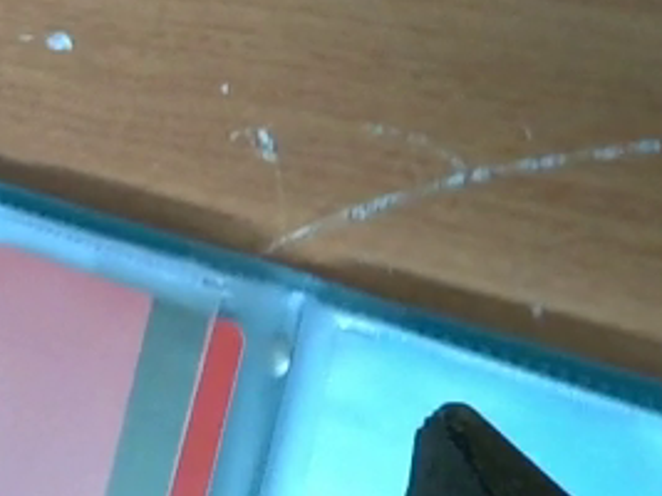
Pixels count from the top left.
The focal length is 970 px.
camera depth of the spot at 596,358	0.17m.
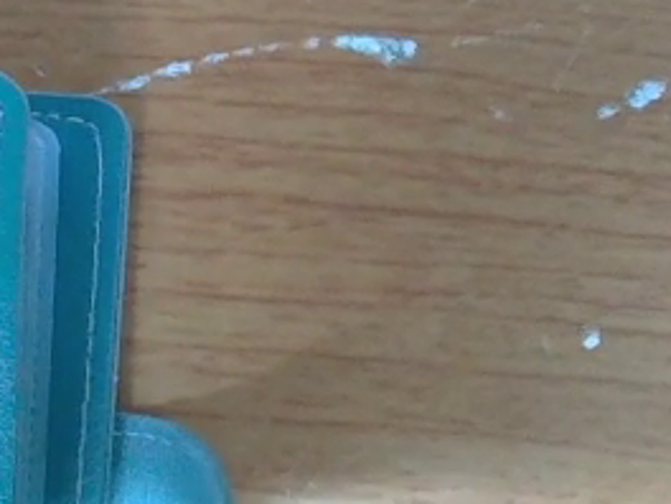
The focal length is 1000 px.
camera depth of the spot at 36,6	0.13m.
